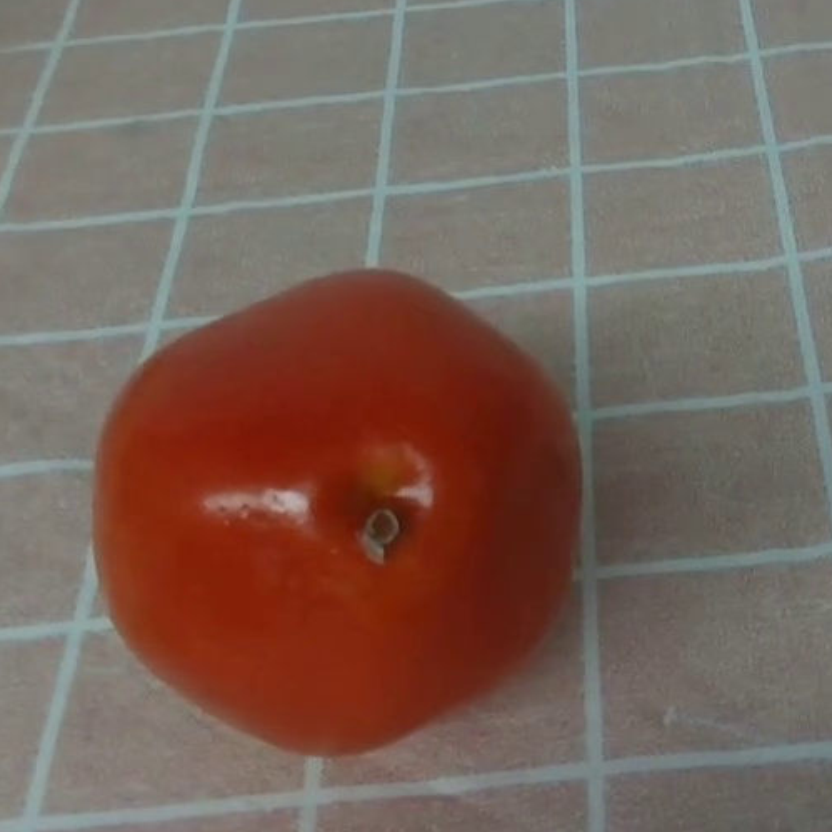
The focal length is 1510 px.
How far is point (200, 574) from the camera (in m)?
0.220
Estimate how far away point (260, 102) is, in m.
0.404
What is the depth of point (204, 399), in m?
0.227
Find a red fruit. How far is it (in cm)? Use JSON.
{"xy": [339, 507], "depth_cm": 21.6}
